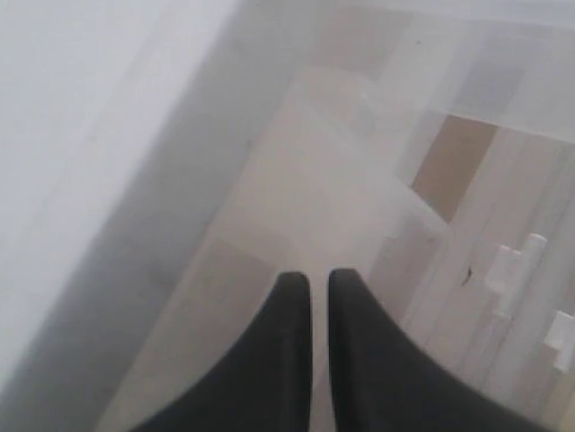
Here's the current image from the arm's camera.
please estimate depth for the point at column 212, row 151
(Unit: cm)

Estimated at 10.0 cm.

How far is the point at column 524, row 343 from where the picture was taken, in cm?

Approximately 22.3 cm.

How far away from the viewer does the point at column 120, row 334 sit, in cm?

9.7 cm or so.

